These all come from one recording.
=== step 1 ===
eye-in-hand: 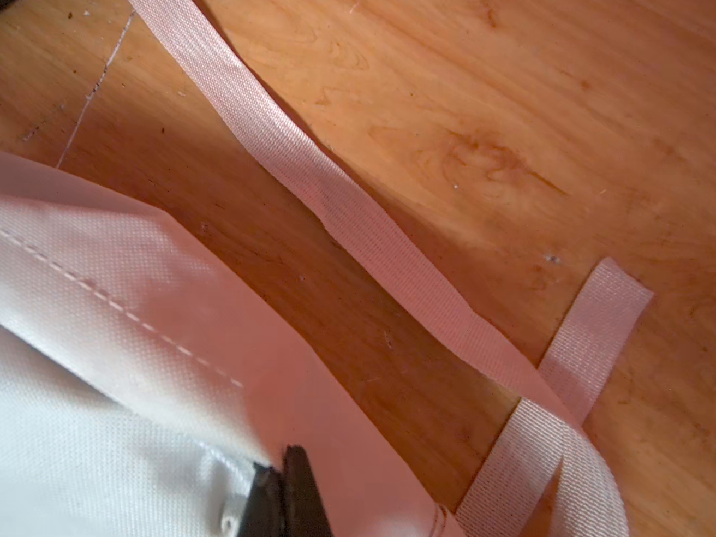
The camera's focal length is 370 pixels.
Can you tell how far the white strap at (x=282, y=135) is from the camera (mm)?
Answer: 190 millimeters, roughly.
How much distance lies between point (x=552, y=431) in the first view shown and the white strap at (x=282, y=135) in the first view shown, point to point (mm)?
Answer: Estimated: 187 millimeters.
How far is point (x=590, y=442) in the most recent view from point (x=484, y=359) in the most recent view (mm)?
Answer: About 56 millimeters apart.
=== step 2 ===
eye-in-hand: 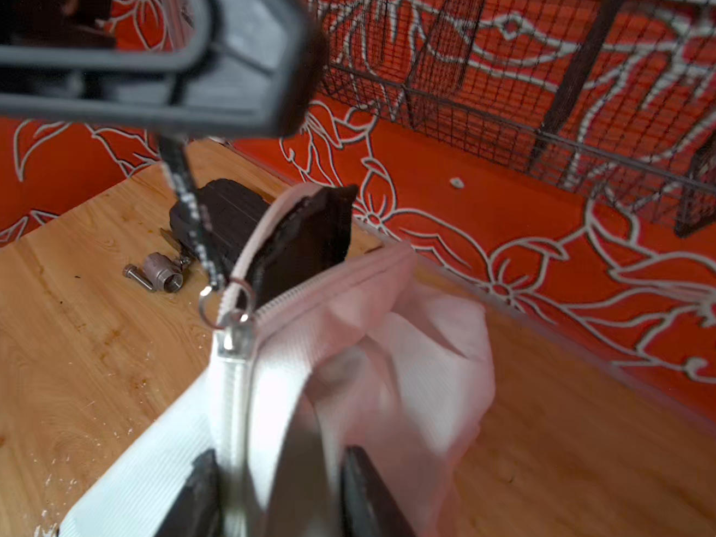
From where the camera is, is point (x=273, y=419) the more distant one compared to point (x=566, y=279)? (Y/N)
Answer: N
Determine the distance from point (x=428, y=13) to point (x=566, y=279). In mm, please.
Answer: It comes to 365 millimeters.
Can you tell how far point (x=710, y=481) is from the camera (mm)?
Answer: Approximately 488 millimeters.
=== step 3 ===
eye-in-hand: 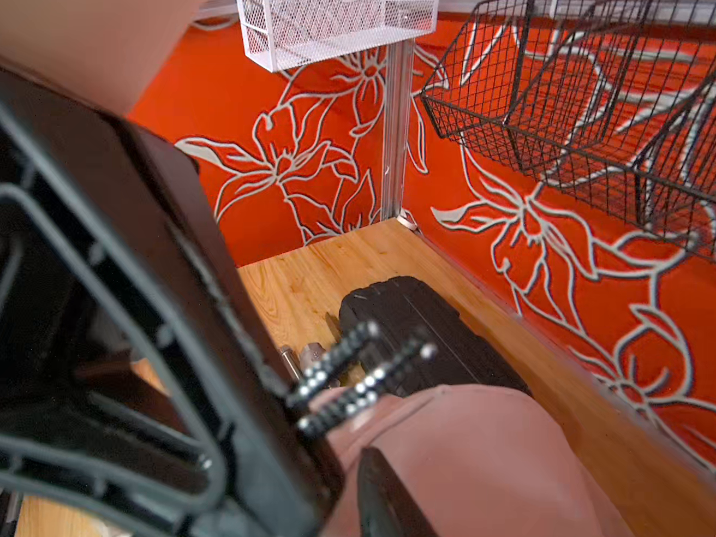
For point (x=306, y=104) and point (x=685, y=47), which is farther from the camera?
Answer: I'd go with point (x=306, y=104).
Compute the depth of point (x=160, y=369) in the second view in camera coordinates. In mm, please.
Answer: 466 millimeters.
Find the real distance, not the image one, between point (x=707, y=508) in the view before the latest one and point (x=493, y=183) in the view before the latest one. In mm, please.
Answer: The distance is about 390 millimeters.
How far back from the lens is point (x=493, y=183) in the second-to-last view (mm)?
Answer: It's roughly 538 millimeters from the lens.
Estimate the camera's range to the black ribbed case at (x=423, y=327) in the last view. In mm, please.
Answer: That's 512 millimeters.
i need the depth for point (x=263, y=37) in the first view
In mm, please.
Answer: About 192 millimeters.
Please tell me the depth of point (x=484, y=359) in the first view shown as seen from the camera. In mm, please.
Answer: Looks like 193 millimeters.
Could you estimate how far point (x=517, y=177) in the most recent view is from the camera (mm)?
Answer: It's about 586 millimeters away.
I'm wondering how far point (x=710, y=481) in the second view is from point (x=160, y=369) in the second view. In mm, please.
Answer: 649 millimeters
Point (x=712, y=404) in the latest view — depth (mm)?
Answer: Estimated at 463 millimeters.
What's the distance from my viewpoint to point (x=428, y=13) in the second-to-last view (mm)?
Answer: The depth is 458 millimeters.
